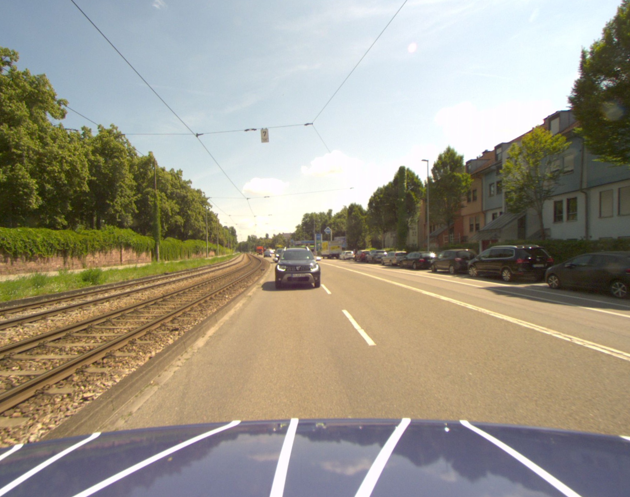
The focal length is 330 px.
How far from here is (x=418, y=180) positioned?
138 feet

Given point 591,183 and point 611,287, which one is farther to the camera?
point 591,183

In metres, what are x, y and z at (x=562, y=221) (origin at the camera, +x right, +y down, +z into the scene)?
(16.57, -1.78, 23.41)

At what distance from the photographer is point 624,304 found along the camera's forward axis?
10866mm

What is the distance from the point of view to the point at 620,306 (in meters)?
10.6

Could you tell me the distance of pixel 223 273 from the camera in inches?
928

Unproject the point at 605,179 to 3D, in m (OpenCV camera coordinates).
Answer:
(16.26, -3.87, 19.76)

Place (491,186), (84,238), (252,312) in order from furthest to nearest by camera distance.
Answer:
(491,186) > (84,238) > (252,312)

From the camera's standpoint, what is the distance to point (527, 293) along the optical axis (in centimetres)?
1303

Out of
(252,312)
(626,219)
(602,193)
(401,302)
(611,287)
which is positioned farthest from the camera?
(602,193)

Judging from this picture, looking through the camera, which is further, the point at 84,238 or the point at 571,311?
the point at 84,238

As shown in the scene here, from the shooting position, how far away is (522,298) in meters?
11.3

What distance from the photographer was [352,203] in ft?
212

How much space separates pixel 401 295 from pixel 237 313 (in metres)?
5.56

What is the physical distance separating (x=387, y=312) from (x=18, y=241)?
835 inches

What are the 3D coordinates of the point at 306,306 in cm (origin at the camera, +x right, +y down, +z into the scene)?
(-30, 169, 947)

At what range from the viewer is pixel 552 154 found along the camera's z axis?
820 inches

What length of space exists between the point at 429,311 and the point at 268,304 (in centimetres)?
463

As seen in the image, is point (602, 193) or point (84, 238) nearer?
point (602, 193)

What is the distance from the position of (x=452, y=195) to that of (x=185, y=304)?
2764cm

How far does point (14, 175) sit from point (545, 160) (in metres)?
35.4

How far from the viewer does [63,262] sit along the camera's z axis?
72.9 feet

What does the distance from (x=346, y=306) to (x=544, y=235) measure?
58.3ft
